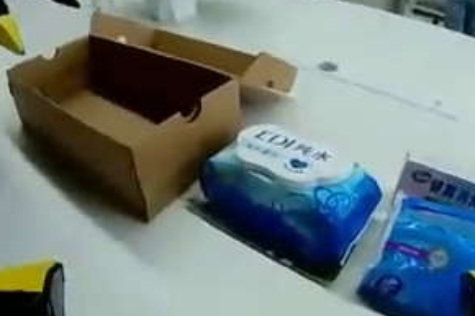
The breadth of the wipes pack @ (280, 190) is about 14.3 cm.
The camera is separated from the wipes pack @ (280, 190) by 26.9 cm.
